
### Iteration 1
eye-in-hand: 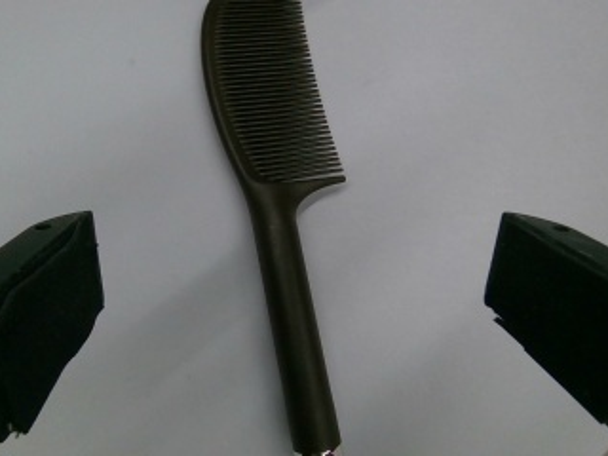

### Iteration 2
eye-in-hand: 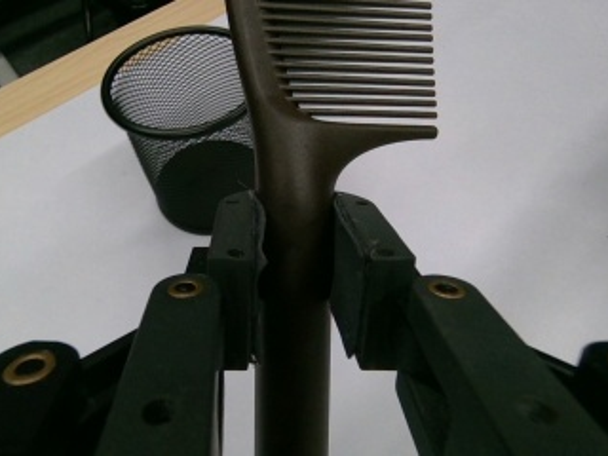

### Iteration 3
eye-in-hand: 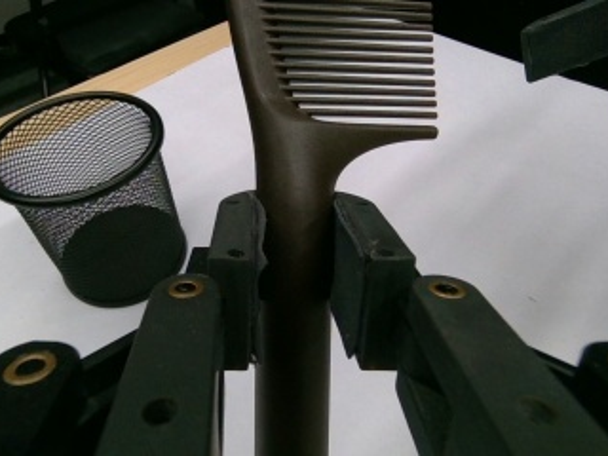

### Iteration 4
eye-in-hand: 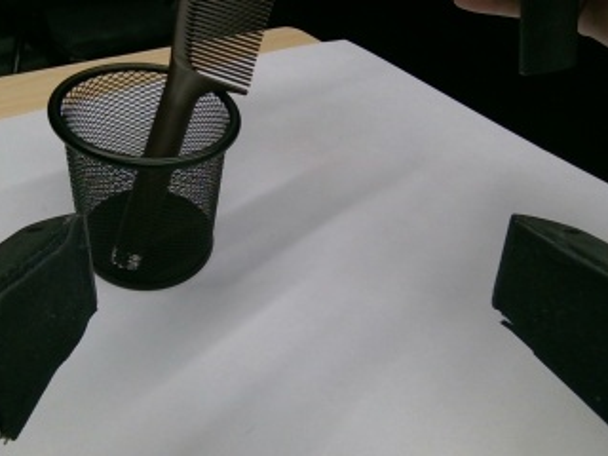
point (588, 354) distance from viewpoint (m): 0.075
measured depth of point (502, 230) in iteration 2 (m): 0.282
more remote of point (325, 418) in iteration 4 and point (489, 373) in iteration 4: point (489, 373) in iteration 4
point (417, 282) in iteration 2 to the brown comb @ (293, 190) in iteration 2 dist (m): 0.030
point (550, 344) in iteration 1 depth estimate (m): 0.084
